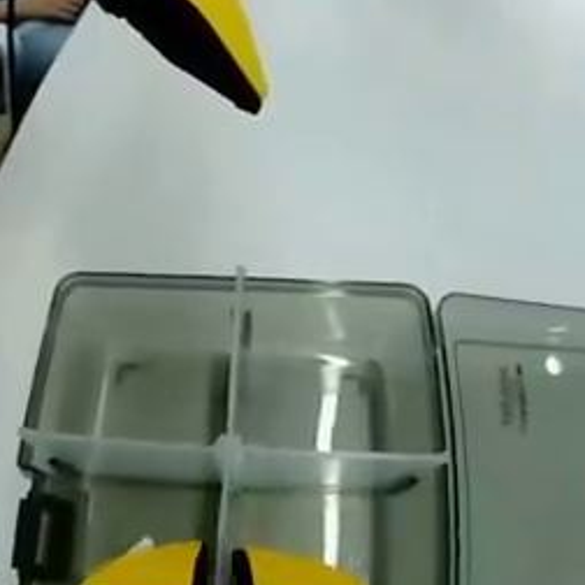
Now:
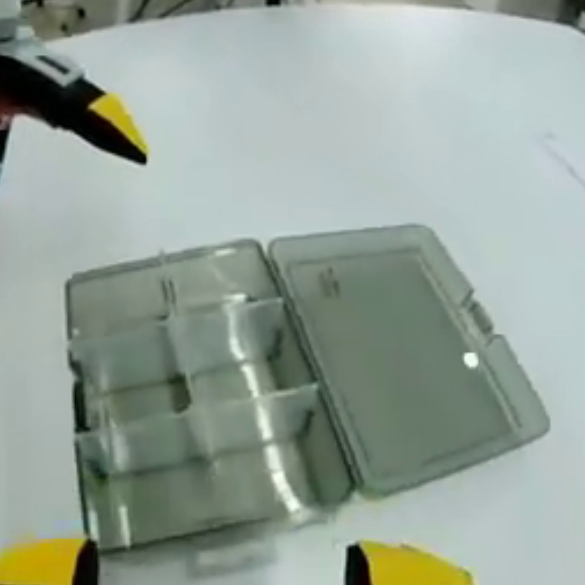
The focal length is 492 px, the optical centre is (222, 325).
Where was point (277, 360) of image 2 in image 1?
[391, 499]
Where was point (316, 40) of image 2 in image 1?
out of view
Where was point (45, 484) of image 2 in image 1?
out of view
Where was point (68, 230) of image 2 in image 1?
[118, 161]
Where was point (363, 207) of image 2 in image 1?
[561, 243]
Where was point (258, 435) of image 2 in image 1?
out of view
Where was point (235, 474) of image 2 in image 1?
out of view
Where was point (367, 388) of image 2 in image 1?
out of view
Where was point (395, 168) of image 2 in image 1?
out of view
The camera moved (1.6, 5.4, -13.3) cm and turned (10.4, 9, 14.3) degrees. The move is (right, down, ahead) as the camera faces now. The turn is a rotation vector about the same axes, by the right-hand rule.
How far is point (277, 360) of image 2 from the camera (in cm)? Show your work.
Match in image 1: (391, 499)
Lens distortion: too large to triangulate
Depth ≈ 28.2 cm
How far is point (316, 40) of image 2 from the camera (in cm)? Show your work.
Match in image 1: out of view, so can't triangulate
Depth ≈ 60.6 cm
